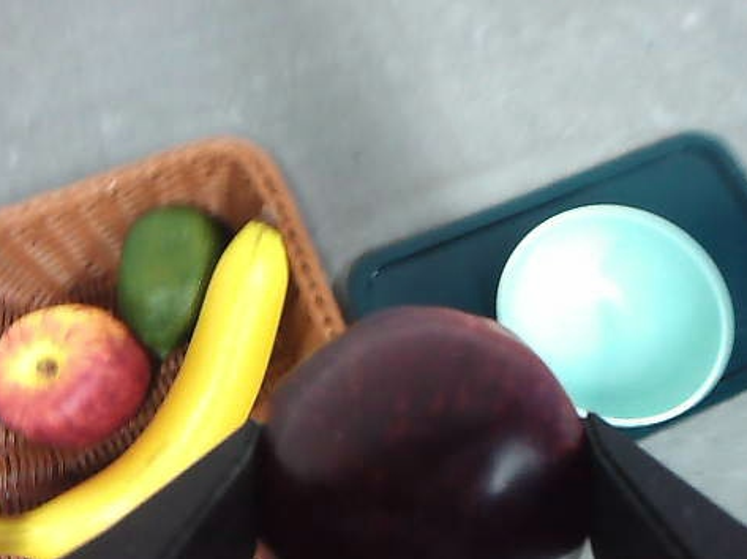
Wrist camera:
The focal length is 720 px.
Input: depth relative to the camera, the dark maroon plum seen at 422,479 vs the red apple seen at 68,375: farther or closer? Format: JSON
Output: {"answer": "closer"}
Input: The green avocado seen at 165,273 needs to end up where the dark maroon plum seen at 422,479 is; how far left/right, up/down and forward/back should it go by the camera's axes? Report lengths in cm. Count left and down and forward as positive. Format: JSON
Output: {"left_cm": -13.6, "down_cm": 2.4, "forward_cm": -27.9}
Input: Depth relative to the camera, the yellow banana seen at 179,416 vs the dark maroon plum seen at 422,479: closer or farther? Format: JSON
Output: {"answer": "farther"}
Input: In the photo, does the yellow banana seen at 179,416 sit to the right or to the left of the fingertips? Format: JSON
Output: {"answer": "left"}
